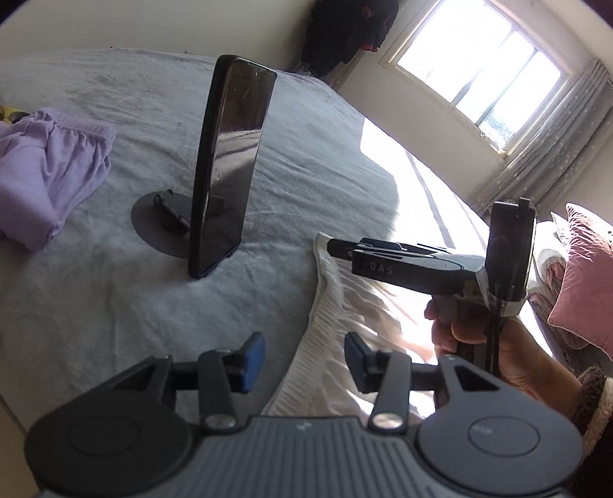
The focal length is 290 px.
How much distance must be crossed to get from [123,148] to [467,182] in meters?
2.714

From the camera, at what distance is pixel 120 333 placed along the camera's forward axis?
14.3 centimetres

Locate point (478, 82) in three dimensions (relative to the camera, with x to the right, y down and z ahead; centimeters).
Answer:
(161.7, -174.4, 185.3)

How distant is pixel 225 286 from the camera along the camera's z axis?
22.3cm

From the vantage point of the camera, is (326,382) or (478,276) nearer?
(478,276)

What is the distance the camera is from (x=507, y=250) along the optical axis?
16.4 centimetres

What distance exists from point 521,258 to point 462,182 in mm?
2614

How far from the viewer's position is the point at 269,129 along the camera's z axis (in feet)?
1.632

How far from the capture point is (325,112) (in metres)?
0.915

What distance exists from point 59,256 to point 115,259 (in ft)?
0.146

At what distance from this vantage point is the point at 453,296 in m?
0.209

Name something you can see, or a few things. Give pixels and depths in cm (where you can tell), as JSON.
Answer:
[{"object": "lavender garment", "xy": [46, 172]}, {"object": "bed", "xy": [115, 307], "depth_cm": 15.2}, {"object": "white ribbed garment", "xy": [323, 335], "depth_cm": 24.0}, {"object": "phone", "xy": [230, 165], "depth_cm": 19.3}]

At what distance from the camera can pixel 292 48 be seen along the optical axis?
1795mm

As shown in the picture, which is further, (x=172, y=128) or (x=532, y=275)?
(x=532, y=275)

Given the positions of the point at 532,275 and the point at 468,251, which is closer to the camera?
the point at 468,251

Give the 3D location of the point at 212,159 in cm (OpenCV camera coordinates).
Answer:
(-5.8, -7.0, 16.7)

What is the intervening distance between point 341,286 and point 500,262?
16.4 centimetres

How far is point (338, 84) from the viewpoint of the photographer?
220.5 cm
